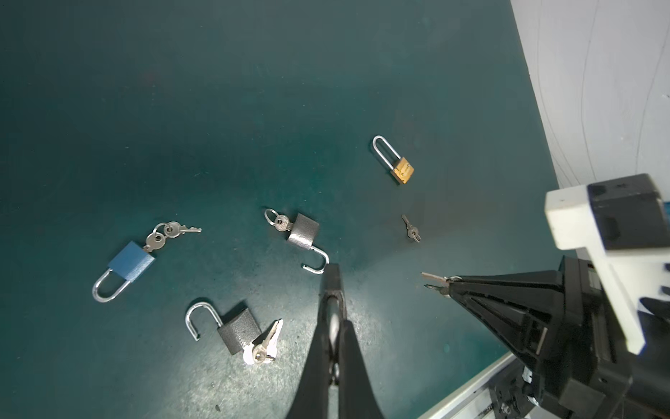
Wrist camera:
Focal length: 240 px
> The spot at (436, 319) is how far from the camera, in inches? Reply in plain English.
The distance from the camera to the spot at (436, 319) is 14 in.
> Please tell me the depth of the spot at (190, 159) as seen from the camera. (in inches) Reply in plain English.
The distance from the camera to the spot at (190, 159) is 9 in.
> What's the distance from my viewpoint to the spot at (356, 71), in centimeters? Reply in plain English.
From the lens, the spot at (356, 71) is about 34 cm away.
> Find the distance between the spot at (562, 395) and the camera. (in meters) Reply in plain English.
The estimated depth of the spot at (562, 395) from the camera is 0.16 m.
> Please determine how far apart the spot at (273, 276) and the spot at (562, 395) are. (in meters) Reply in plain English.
Between the spot at (273, 276) and the spot at (562, 395), the distance is 0.24 m.
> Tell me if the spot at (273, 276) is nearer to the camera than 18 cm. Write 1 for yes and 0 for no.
0
